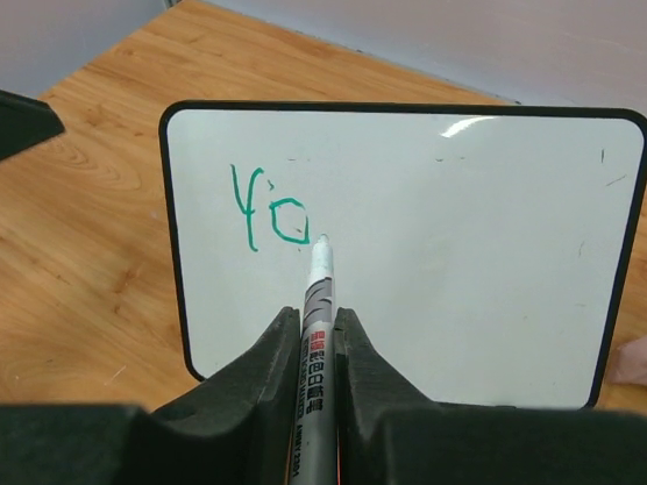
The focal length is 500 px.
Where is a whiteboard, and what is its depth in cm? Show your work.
Position in the image: (473, 200)
Opposite edges: (172, 247), (627, 259)
Apparent size = sqrt((627 - 172)^2 + (259 - 247)^2) = 455 px
Real size: about 29.7 cm
Depth = focal length * real size / apparent size = 500 * 29.7 / 455 = 32.6 cm
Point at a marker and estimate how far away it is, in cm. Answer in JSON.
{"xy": [318, 359], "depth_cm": 11.8}
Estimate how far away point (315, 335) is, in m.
0.13
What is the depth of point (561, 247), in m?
0.31
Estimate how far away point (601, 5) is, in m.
0.49
